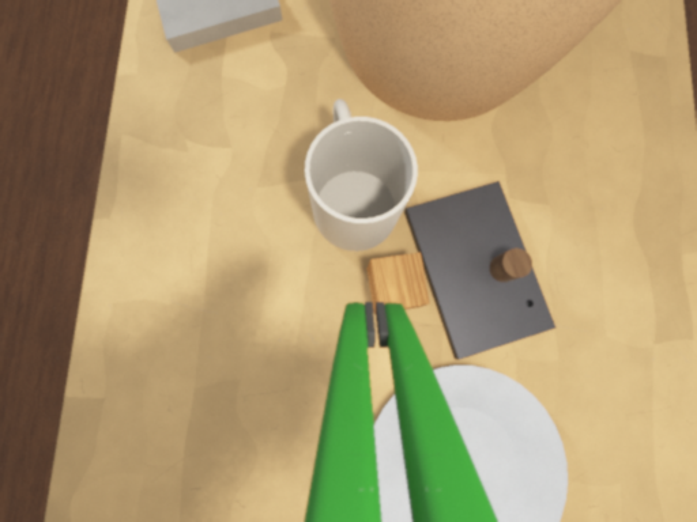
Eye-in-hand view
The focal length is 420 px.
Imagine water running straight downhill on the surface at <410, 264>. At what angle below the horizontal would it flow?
approx. 0 degrees
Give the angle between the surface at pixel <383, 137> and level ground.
approx. 90 degrees
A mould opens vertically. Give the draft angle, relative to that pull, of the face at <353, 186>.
approx. 90 degrees
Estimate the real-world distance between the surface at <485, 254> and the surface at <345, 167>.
approx. 0.154 m
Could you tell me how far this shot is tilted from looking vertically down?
approx. 10 degrees
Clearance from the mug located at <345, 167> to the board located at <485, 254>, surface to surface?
approx. 0.006 m
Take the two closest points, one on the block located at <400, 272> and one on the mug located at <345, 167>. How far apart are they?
approx. 0.018 m
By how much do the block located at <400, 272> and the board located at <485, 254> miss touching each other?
approx. 0.010 m
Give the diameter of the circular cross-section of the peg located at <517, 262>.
approx. 0.025 m
